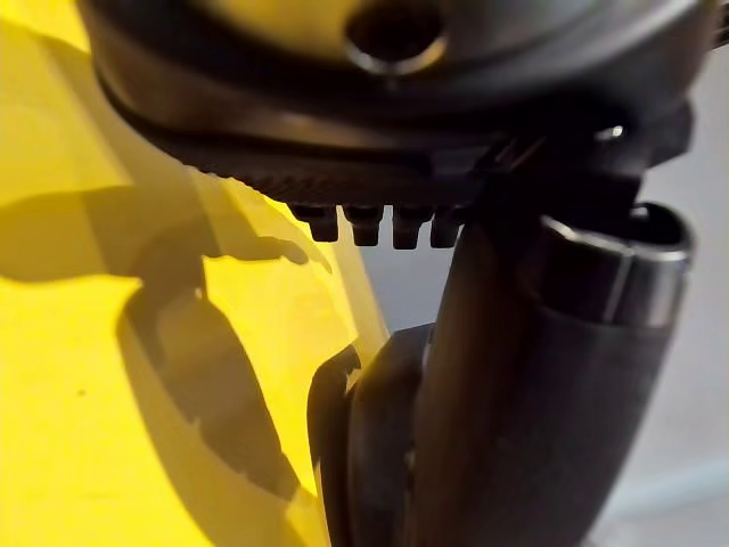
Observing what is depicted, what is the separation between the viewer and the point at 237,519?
87 mm

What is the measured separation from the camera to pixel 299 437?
121 millimetres

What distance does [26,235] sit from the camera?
0.208 feet

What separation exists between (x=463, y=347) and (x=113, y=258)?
0.080m

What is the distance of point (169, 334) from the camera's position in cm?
8.6

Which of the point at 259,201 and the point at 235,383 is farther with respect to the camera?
the point at 259,201

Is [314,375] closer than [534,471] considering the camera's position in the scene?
No

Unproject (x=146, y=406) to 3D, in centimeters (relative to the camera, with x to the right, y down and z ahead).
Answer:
(-5.2, 2.5, 7.5)

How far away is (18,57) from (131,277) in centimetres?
5.2

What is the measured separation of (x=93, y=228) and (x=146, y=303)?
20mm

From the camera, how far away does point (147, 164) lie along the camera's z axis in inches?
3.81

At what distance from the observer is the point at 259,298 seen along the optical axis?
12.9 cm

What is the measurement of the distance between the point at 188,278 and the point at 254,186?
1.88 inches

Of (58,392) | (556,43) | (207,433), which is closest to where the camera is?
(556,43)

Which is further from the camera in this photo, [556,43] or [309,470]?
[309,470]

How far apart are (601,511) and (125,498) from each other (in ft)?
0.287

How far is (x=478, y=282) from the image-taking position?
5.6 centimetres

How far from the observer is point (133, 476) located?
2.66 inches

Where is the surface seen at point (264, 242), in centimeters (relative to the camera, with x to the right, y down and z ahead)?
(-5.0, -2.1, 14.7)

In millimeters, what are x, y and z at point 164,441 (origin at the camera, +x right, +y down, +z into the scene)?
(-48, 34, 76)

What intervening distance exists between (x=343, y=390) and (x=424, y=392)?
0.097 meters

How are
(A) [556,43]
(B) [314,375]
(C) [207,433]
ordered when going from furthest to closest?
(B) [314,375], (C) [207,433], (A) [556,43]

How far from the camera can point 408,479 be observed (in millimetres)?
82
